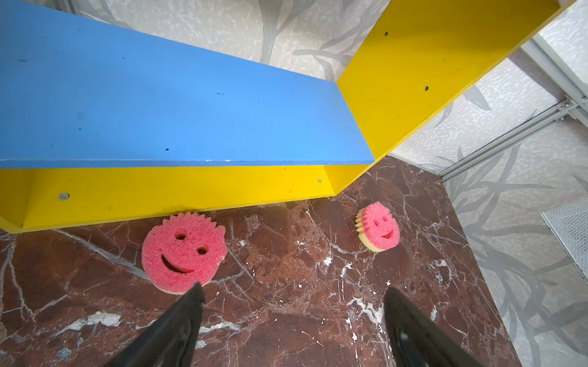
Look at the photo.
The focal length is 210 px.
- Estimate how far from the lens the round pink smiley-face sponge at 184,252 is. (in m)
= 0.277
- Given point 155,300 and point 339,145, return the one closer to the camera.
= point 155,300
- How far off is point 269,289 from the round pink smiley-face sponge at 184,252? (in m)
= 0.146
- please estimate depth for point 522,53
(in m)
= 0.491
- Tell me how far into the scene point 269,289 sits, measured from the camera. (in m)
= 0.338
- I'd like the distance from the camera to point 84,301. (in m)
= 0.242
